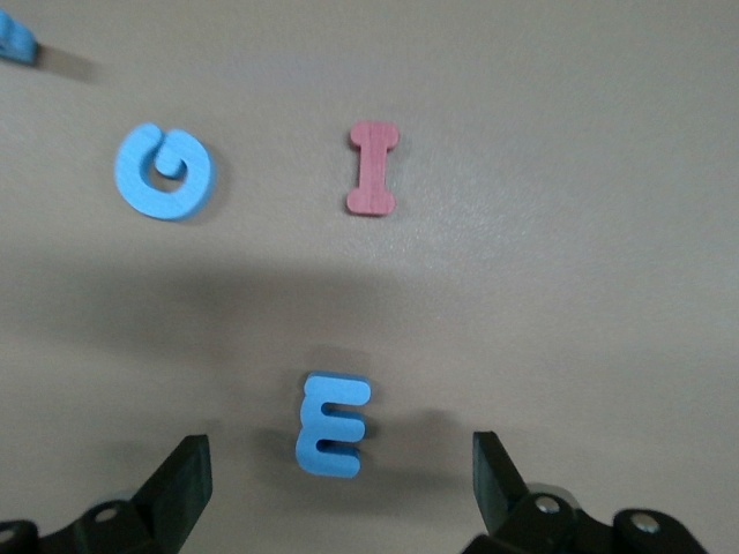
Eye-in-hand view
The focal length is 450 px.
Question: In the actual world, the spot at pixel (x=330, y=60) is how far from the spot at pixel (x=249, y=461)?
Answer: 15.0 cm

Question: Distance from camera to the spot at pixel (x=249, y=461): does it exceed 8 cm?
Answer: yes

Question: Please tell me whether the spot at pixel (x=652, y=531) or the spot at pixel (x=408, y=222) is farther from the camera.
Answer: the spot at pixel (x=408, y=222)

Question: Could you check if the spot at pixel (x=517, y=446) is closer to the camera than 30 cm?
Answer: yes

